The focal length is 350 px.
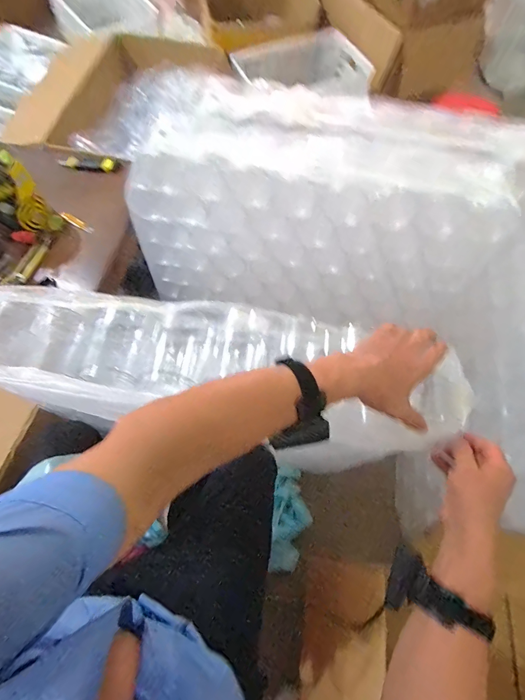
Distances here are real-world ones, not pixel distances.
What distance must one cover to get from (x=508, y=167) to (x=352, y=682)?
96.1 cm

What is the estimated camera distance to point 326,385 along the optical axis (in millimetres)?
374

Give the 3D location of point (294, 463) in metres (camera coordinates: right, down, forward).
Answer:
(0.089, 0.326, 0.980)

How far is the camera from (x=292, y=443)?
398 millimetres

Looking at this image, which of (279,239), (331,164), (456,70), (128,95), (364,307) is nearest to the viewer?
(331,164)

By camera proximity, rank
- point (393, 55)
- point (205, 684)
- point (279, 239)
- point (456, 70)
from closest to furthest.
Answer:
point (205, 684) → point (279, 239) → point (393, 55) → point (456, 70)

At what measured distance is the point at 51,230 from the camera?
87.9 centimetres

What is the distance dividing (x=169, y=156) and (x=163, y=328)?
0.328m

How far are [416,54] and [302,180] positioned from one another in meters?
1.429

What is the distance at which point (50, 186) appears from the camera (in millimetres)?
989

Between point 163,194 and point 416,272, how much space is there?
0.533 metres

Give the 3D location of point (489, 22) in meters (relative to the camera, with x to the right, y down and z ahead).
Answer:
(1.165, -1.683, 1.887)

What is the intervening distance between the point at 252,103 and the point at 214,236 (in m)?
0.251

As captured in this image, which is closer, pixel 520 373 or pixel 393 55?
pixel 520 373

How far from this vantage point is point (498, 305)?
74.0 centimetres

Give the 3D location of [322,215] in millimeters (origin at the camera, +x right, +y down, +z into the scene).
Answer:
(112, -253, 669)

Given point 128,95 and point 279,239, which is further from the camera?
point 128,95

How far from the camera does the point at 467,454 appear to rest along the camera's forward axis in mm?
467

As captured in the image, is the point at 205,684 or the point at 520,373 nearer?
the point at 205,684

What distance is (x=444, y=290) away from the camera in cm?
75.3

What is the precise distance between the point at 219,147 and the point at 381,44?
1.483 metres

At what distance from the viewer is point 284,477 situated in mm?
984

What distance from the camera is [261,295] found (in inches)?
34.38
